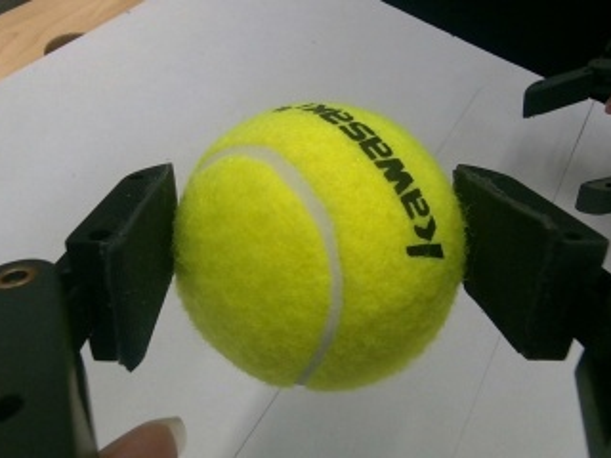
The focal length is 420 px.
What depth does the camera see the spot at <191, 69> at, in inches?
roughly 13.4 inches
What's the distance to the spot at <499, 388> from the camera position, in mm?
roughly 241 millimeters
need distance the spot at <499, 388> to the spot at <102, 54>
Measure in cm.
roughly 37.6 centimeters
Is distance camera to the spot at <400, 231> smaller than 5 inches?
yes
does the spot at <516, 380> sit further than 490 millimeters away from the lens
no
